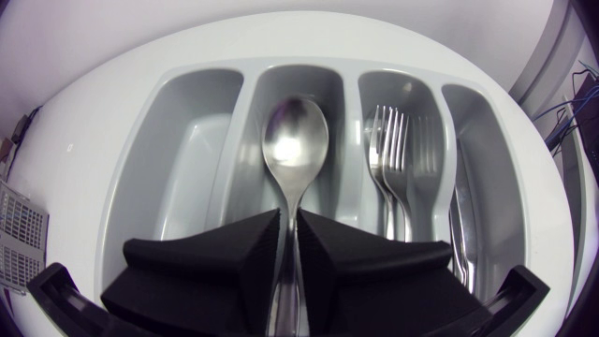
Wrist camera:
### The steel spoon @ (294,149) closer than 30 centimetres to the lens?
1: No
2: Yes
2

### Depth of pixel (385,77) from the viewer?
1: 7 centimetres
2: 13 centimetres
2

### In this photo, does pixel (423,163) lie less than 9 centimetres from the point the shot was taken from?
1: No
2: Yes
1

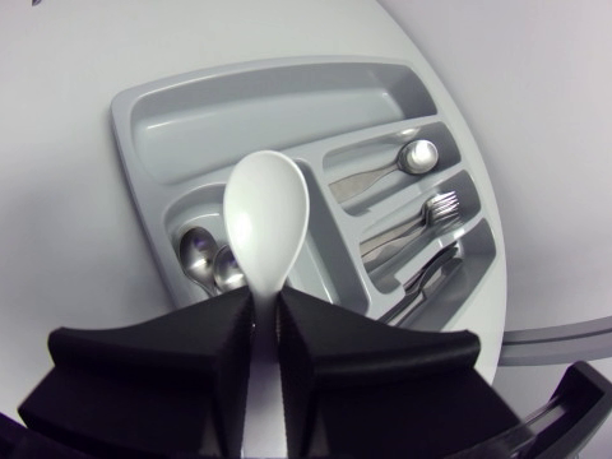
### The light white plastic spoon @ (269,218) closer than 4 centimetres to the lens?
1: Yes
2: No
2

### Depth of pixel (190,26) from the viewer?
1: 44 centimetres
2: 23 centimetres
2

### In this photo, does pixel (46,288) lie less than 6 centimetres from the point the shot was taken from?
1: No
2: Yes
1

